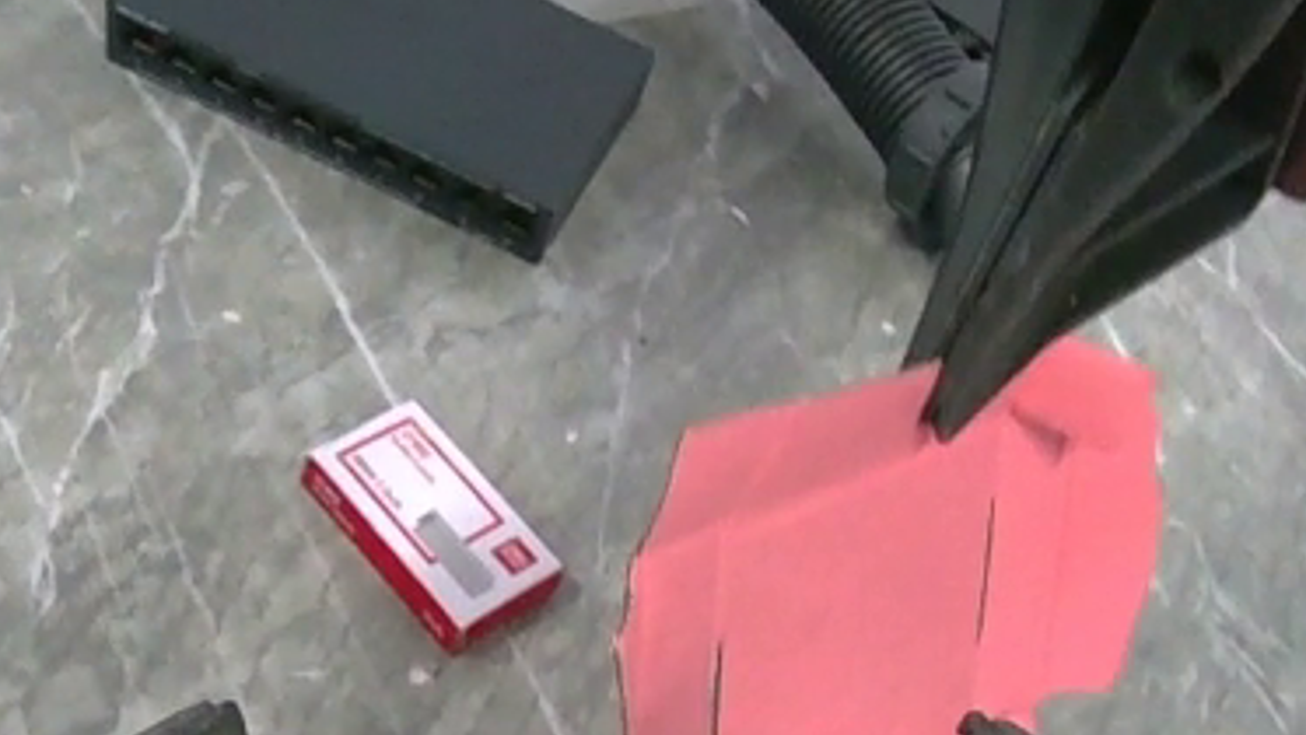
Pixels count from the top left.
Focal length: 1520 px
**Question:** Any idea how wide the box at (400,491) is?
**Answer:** Around 1.6 in, I'd say.

